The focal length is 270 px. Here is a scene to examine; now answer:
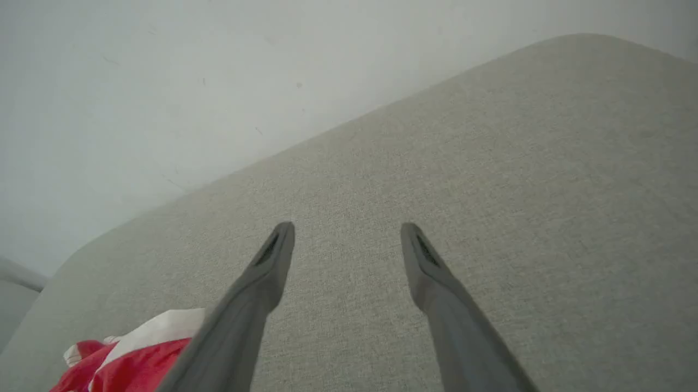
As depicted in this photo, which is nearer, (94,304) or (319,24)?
(94,304)

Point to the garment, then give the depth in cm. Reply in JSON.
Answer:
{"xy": [136, 360], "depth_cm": 19.9}

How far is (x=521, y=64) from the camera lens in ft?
1.13

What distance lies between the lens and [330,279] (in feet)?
0.74

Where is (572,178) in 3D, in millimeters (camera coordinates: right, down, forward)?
(174, -13, 203)

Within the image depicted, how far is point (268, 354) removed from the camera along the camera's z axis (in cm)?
20.5

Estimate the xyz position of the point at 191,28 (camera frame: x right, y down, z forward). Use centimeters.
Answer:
(-25.3, -27.2, 42.6)

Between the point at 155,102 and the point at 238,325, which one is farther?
the point at 155,102

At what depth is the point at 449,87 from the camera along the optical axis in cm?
37.6

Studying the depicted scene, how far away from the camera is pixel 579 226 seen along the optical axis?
0.18 meters

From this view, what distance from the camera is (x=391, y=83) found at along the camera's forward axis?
0.53m

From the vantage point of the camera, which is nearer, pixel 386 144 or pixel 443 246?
pixel 443 246

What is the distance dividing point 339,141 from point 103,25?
42.7cm

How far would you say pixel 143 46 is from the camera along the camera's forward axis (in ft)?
1.43

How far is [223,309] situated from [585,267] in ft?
0.67

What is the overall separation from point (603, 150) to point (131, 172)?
0.82 metres

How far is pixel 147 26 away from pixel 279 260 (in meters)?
0.53

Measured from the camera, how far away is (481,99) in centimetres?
31.9
